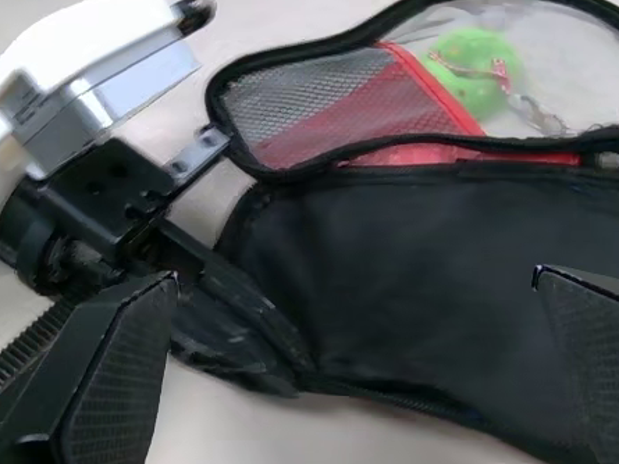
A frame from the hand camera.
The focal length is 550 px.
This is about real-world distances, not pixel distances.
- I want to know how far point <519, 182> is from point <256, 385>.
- about 165 millimeters
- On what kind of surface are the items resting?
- A plain, pale surface.
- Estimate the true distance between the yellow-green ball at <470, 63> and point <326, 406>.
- about 246 millimeters
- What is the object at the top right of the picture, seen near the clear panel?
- It is a round, bright green object with a small red and silver attachment.
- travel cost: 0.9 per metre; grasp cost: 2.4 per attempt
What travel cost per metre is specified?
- The specified travel cost is 0.9 per metre.
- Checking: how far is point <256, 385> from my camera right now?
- about 195 millimeters
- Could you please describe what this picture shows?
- A black and white robotic arm reaches toward an open black bag with a mesh and clear lid, seen from a camera with dark gripper fingers at the edges of its view.
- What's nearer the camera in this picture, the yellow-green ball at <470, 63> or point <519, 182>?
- point <519, 182>
